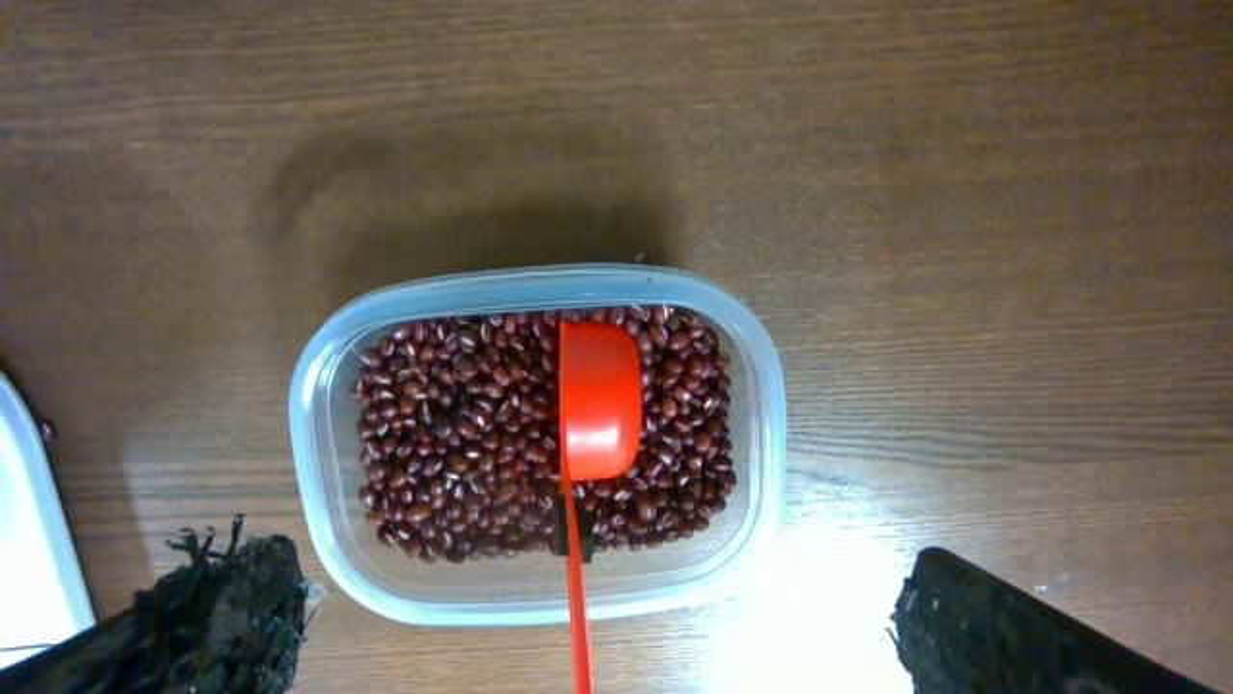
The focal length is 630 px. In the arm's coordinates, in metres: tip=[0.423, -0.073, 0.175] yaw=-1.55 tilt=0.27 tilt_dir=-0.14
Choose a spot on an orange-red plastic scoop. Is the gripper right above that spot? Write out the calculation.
Orange-red plastic scoop: pixel (602, 367)
Spot straight below the gripper: (597, 398)
Gap right in the image ≈ 0.001 m
Gap up in the image ≈ 0.009 m
Image right, in the arm's axes = (cos(yaw), sin(yaw)) = (cos(-1.55), sin(-1.55)) = (0.021, -1.000)
Image up, in the arm's axes = (-sin(yaw), cos(yaw)) = (1.000, 0.021)
Move = gap right × image right + gap up × image up = 0.001 × (0.021, -1.000) + 0.009 × (1.000, 0.021) = (0.009, -0.001) m
Goal = tip + move = (0.423, -0.073) + (0.009, -0.001) = (0.432, -0.074) m
Distance to move = √(0.009² + (-0.001)²) = 0.009 m
Lined up (within 0.02 m)? 0.009 < 0.02, so yes
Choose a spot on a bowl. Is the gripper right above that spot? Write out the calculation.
Bowl: pixel (503, 590)
Spot straight below the gripper: (597, 398)
Gap right in the image ≈ -0.035 m
Gap up in the image ≈ -0.074 m
Image right, in the arm's axes = (cos(yaw), sin(yaw)) = (cos(-1.55), sin(-1.55)) = (0.021, -1.000)
Image up, in the arm's axes = (-sin(yaw), cos(yaw)) = (1.000, 0.021)
Move = gap right × image right + gap up × image up = -0.035 × (0.021, -1.000) + (-0.074) × (1.000, 0.021) = (-0.075, 0.033) m
Goal = tip + move = (0.423, -0.073) + (-0.075, 0.033) = (0.348, -0.040) m
Distance to move = √((-0.075)² + 0.033²) = 0.082 m
Lined up (within 0.02 m)? 0.082 ≥ 0.02, so no
